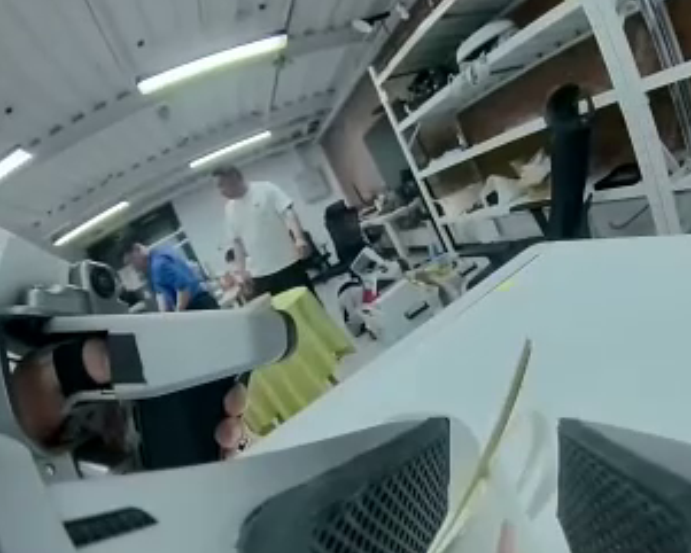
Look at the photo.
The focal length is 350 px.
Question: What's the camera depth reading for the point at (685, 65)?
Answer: 66 centimeters

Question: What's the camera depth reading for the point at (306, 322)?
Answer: 182 centimeters

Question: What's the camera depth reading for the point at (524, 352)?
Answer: 31 centimeters

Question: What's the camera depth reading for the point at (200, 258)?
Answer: 632 centimeters

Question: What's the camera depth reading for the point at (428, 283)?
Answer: 256 centimeters

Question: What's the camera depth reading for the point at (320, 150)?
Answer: 576 centimeters

